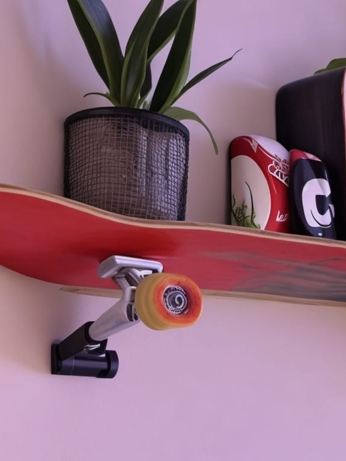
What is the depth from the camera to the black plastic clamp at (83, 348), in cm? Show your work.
Edges: (50, 354), (117, 354)
Actual size across the view ≈ 9.7 cm
Size in the image = 117 − 50 = 67 px
Focal length ≈ 770 px
Distance = focal length × actual size ÷ size in the image = 770 × 9.7 ÷ 67 = 111.5 cm
